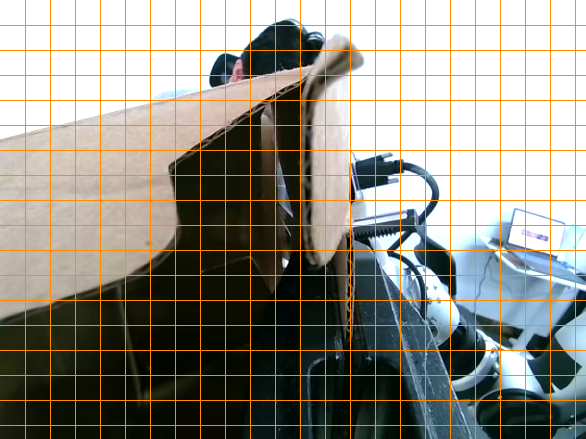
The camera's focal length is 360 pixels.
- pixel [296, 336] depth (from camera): 6.3 centimeters
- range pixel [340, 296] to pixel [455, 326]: 28.6 centimeters
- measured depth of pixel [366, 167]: 23.8 centimeters
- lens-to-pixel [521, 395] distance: 31.1 centimeters
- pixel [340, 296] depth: 6.8 centimeters
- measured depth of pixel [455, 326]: 30.9 centimeters
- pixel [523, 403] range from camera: 30.9 centimeters
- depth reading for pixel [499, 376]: 32.2 centimeters
